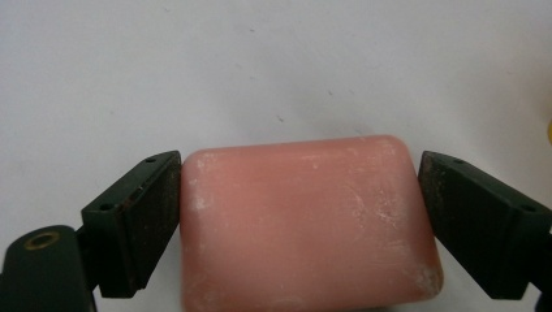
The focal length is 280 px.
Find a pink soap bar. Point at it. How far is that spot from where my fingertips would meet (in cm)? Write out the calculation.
Where the fingertips would meet: pixel (297, 172), depth ≈ 11.2 cm
Pink soap bar: pixel (305, 228), depth ≈ 7.5 cm
Ahead = object depth − fingertip depth = 7.5 − 11.2 = -3.7 cm
Right of the fingertips ≈ -0.1 cm
Down from the fingertips ≈ 1.3 cm
Straight-line distance = √(ahead² + right² + down²) = √((-3.7)² + (-0.1)² + 1.3²) = 3.9 cm
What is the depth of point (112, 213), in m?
0.06
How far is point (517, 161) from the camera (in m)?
0.12
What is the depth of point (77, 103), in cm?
12.9
